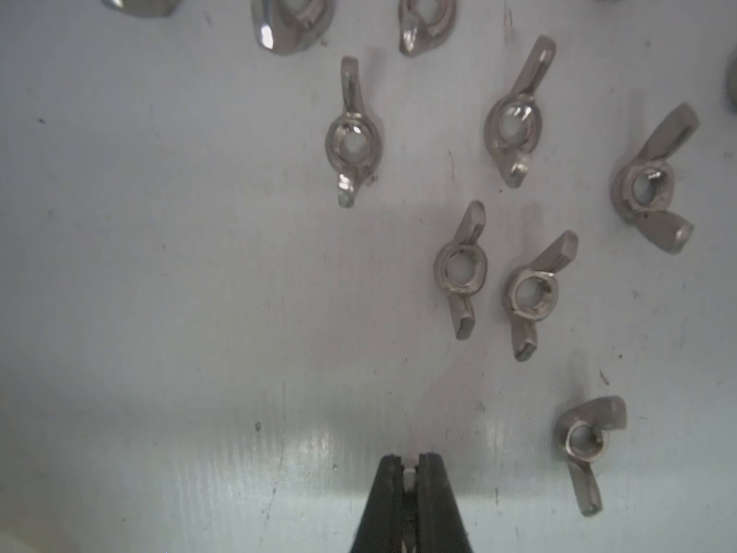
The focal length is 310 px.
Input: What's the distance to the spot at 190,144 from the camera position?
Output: 9.1 cm.
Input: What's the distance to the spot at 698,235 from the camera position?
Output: 8.9 cm.
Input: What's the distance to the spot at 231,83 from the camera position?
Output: 8.9 cm.
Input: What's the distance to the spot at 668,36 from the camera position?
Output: 8.5 cm.
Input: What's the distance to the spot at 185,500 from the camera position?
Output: 10.1 cm.
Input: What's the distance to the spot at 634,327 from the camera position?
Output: 9.2 cm.
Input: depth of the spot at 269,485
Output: 10.0 cm.
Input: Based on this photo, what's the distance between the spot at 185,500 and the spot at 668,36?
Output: 19.5 cm.
